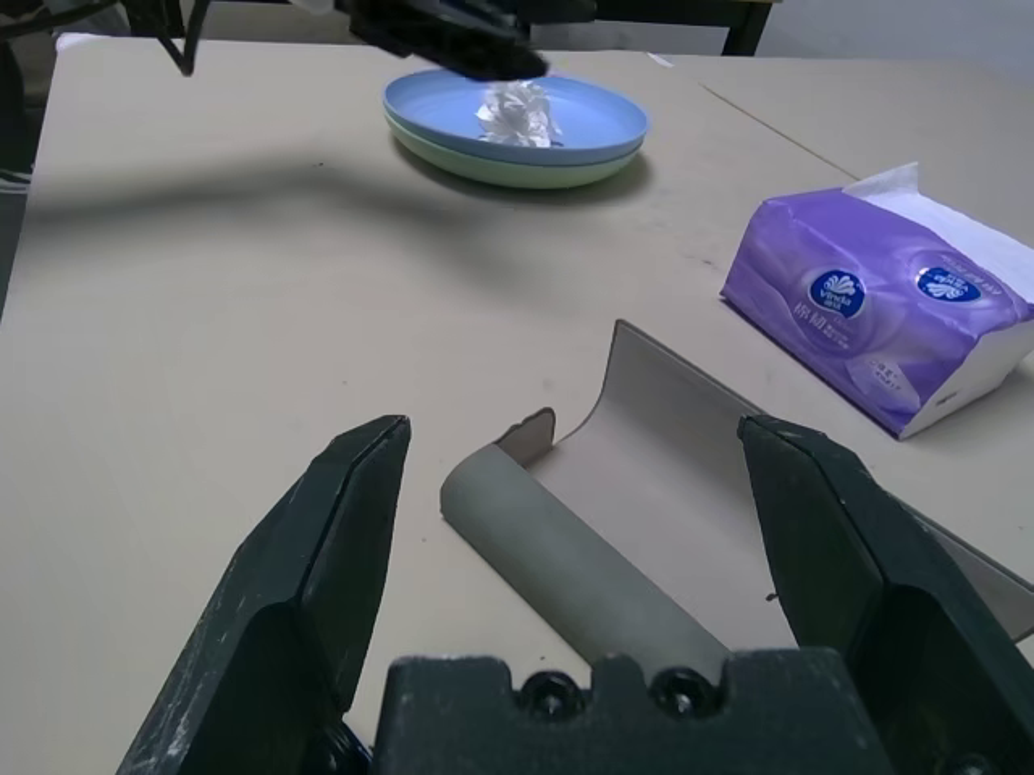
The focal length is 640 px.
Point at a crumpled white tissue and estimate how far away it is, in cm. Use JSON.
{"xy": [517, 110], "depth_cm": 40.1}
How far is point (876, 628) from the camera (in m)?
0.08
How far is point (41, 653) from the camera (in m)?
0.17
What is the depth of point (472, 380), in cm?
27.2
